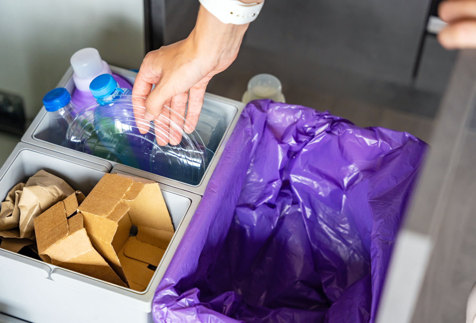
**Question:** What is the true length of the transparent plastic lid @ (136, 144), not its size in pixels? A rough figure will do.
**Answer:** 17cm

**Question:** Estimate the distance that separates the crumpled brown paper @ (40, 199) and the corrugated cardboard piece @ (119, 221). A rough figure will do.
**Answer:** 9cm

